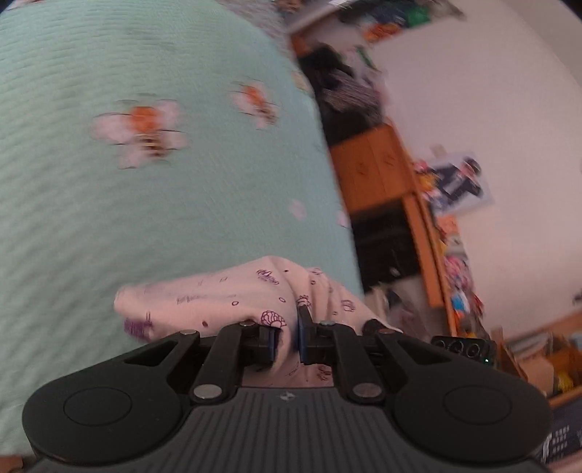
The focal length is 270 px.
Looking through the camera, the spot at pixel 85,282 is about 7.2 in away.
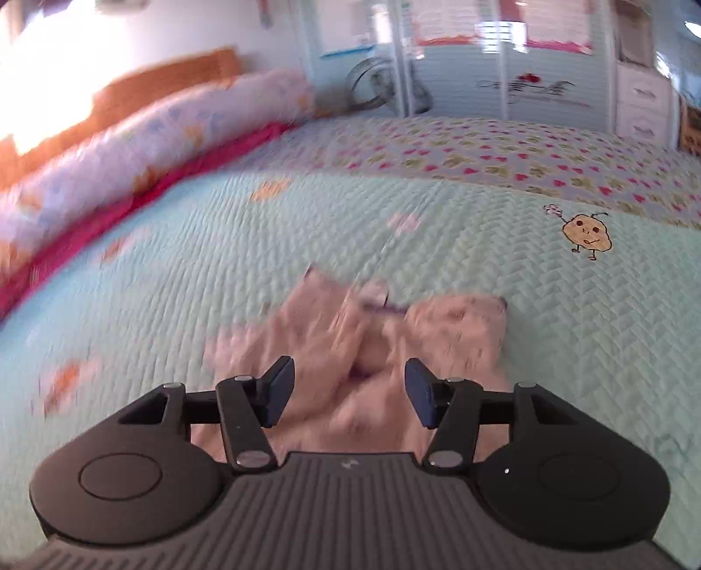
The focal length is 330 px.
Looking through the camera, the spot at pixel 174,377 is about 9.4 in away.
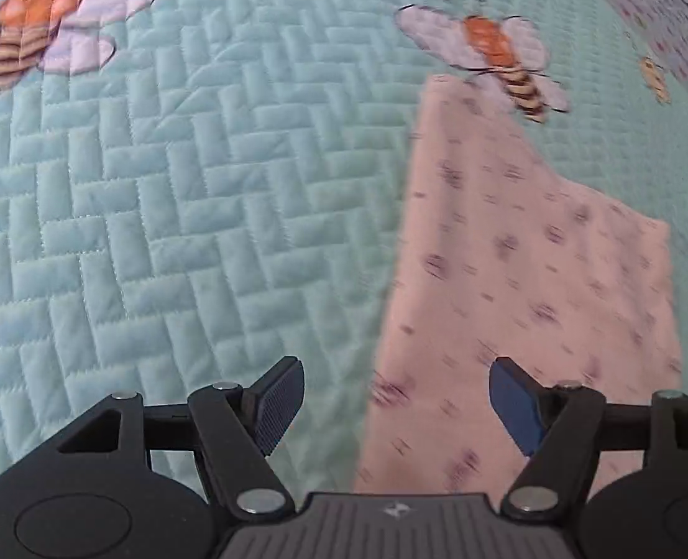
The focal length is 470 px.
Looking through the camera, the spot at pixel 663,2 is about 31.7 in away.
